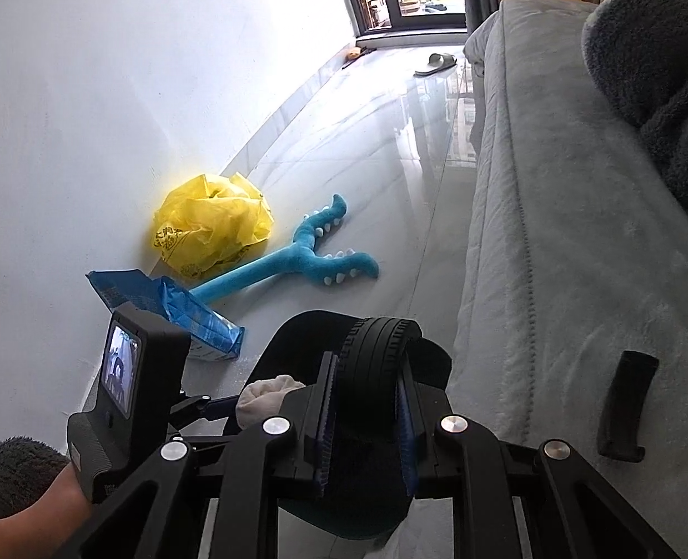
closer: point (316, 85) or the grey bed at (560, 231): The grey bed at (560, 231)
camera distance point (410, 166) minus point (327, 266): 186 mm
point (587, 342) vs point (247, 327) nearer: Point (587, 342)
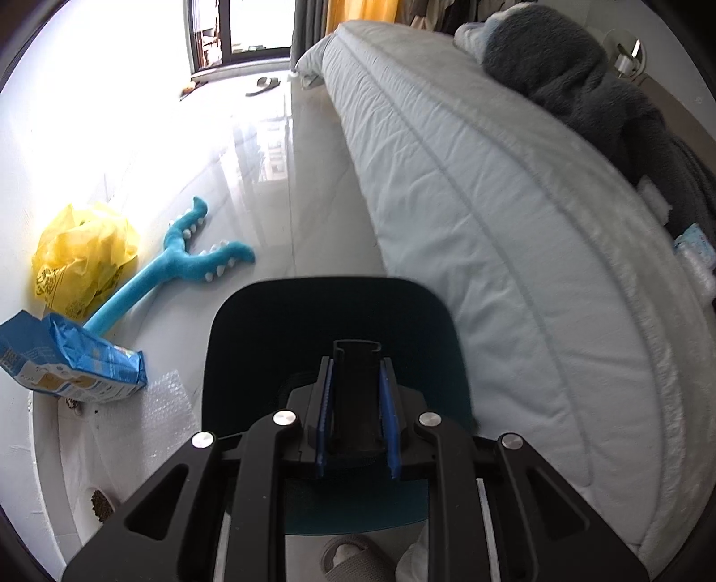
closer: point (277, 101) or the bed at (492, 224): The bed at (492, 224)
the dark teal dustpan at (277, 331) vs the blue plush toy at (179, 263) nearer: The dark teal dustpan
